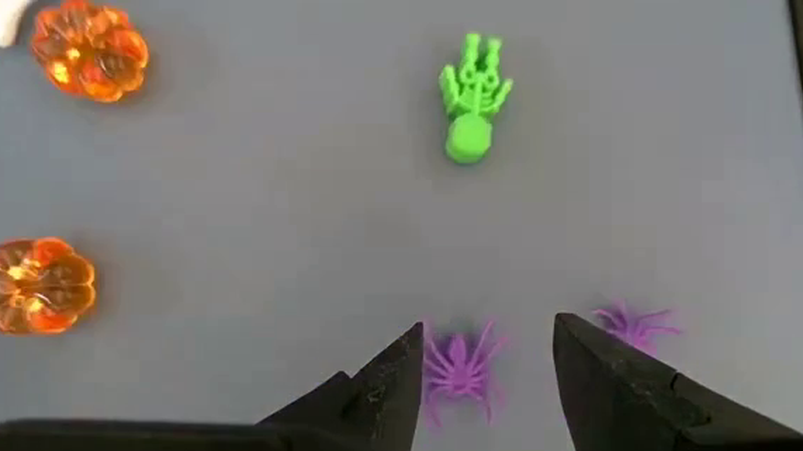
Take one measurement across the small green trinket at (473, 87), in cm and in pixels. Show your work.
True span ≈ 3.4 cm
Edges: (449, 154), (491, 38)
Span in the image = √((491 − 449)² + (154 − 38)²) = 123 px
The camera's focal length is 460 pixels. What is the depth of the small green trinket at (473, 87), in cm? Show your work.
Distance from the camera = focal length × true span / span in the image = 460 × 3.4 / 123 = 12.7 cm
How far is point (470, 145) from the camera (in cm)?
12.6
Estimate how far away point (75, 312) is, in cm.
11.1
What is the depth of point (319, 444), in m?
0.04
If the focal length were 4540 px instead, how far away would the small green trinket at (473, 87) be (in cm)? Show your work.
Distance from the camera = focal length × true span / span in the image = 4540 × 3.4 / 123 = 125.5 cm
